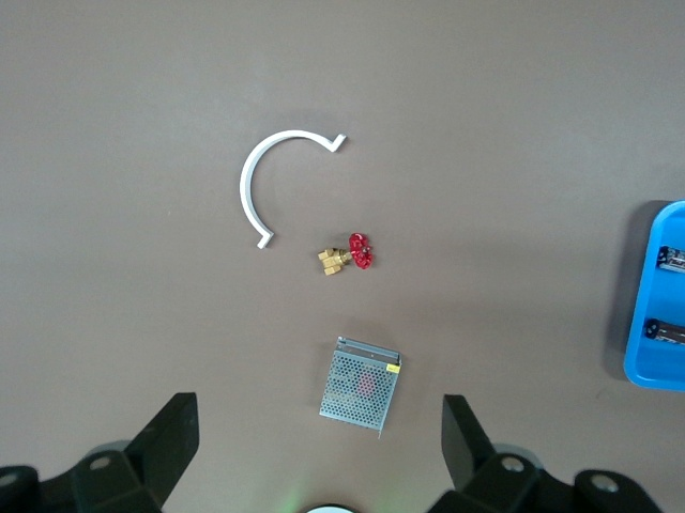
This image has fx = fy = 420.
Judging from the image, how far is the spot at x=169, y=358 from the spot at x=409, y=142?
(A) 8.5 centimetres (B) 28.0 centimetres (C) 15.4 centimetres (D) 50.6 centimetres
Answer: D
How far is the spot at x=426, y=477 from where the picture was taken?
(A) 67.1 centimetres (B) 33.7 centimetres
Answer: A
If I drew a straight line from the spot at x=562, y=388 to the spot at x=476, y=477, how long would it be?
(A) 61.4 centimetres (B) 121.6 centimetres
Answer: A
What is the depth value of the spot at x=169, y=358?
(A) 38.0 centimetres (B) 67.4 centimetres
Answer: B
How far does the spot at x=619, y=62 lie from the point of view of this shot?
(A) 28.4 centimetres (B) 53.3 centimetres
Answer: B
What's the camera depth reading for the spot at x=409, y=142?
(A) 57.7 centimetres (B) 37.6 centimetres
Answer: A
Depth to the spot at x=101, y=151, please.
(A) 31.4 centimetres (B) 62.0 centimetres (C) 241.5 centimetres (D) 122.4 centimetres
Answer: B
